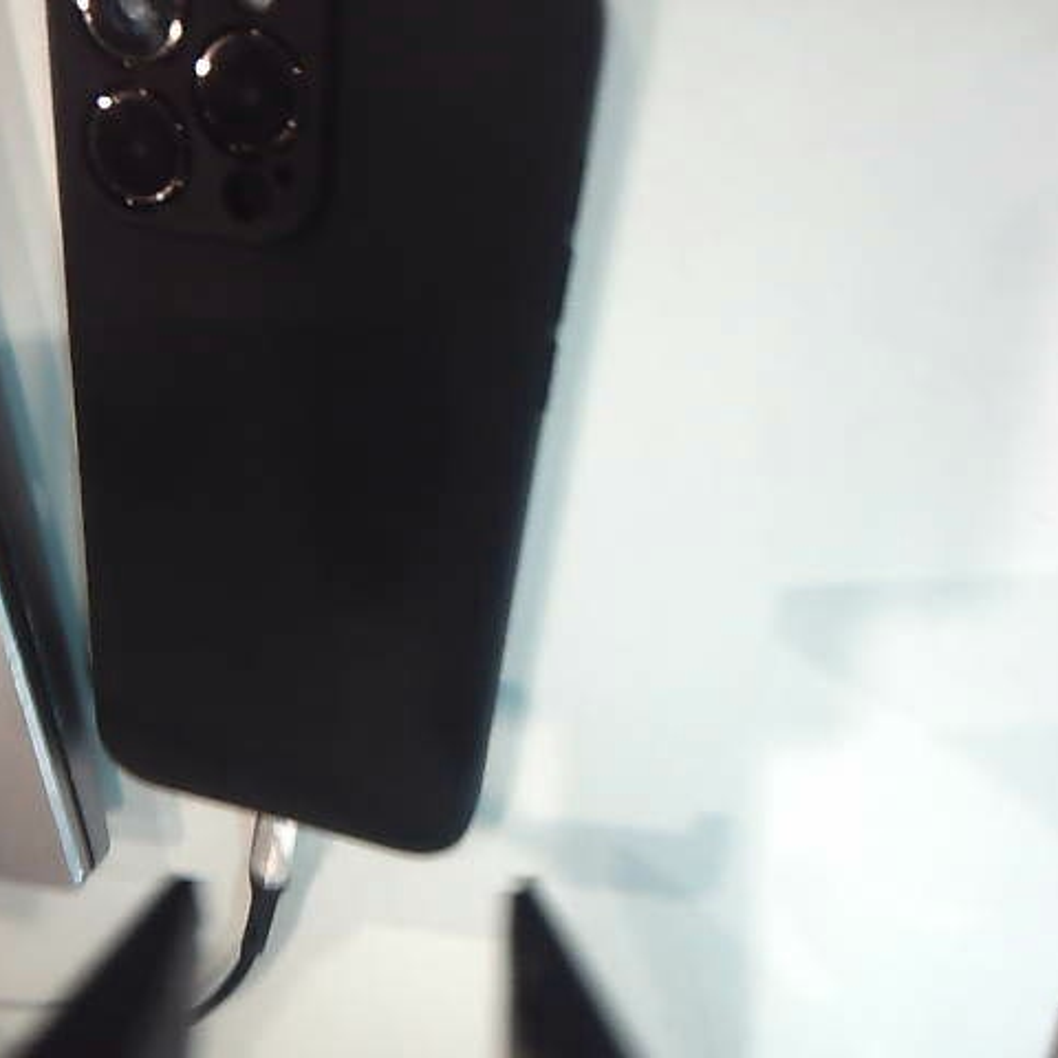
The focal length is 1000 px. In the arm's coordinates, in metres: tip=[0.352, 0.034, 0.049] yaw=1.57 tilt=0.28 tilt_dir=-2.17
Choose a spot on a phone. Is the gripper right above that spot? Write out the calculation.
Phone: pixel (318, 197)
Where the gripper would land: (515, 576)
Offset right in the image ≈ -0.030 m
Offset up in the image ≈ 0.059 m
Image right, in the arm's axes = (cos(yaw), sin(yaw)) = (cos(1.57), sin(1.57)) = (0.001, 1.000)
Image up, in the arm's axes = (-sin(yaw), cos(yaw)) = (-1.000, 0.001)
Move = offset right * image right + offset up * image up = -0.030 * (0.001, 1.000) + 0.059 * (-1.000, 0.001) = (-0.059, -0.030) m
Goal = tip + move = (0.352, 0.034) + (-0.059, -0.030) = (0.293, 0.004) m
Distance to move = sqrt((-0.059)^2 + (-0.030)^2) = 0.066 m
Lined up (within 0.02 m)? 0.066 >= 0.02, so no
